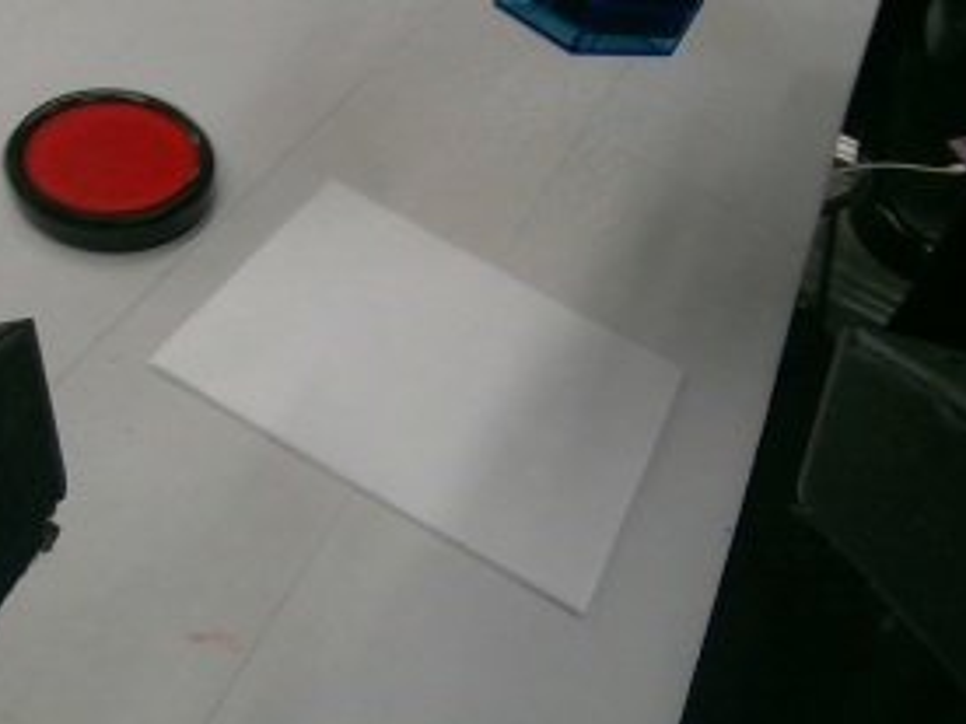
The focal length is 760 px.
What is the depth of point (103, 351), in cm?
23.2
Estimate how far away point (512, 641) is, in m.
0.21
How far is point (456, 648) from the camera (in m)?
0.20
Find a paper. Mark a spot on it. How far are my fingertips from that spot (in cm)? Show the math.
Where the fingertips would meet: pixel (415, 387), depth: about 10.8 cm
Paper: pixel (481, 407), depth: about 24.6 cm
Ahead = object depth - fingertip depth = 24.6 - 10.8 = 13.8 cm
Right of the fingertips: about 2.7 cm
Down from the fingertips: about 0.0 cm
Distance = sqrt(ahead^2 + right^2 + down^2) = sqrt(13.8^2 + 2.7^2 + 0.0^2) = 14.1 cm
